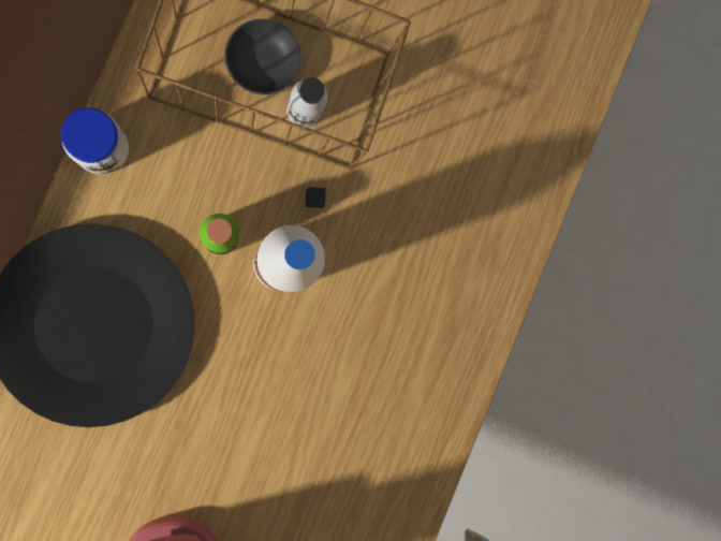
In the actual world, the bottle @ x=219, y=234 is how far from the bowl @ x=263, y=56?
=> 28.2 centimeters
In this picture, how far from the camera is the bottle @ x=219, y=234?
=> 95.2 centimeters
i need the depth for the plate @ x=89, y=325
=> 103.2 centimeters
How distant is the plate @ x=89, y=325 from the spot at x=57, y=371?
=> 7.3 centimeters
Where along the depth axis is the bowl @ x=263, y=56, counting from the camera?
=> 107.7 centimeters
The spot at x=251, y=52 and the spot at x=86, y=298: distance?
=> 40.1 centimeters
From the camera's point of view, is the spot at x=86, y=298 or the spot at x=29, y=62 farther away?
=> The spot at x=29, y=62
